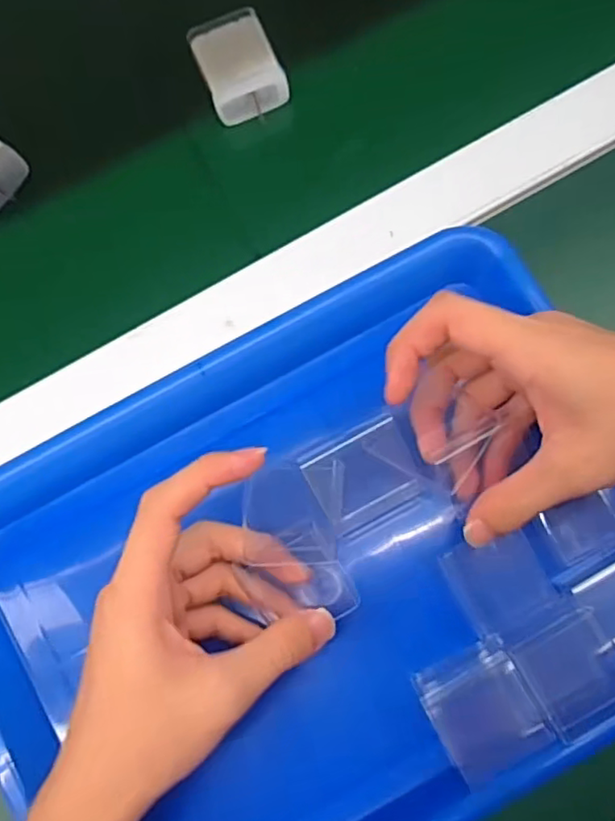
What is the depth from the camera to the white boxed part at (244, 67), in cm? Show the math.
Edges: (220, 17), (260, 116)
True span across the view ≈ 6.0 cm
Span in pixels = √((260 − 220)² + (116 − 17)²) = 107 px
Focal length ≈ 620 px
Depth = focal length × true span ÷ span in pixels = 620 × 6.0 ÷ 107 = 34.8 cm
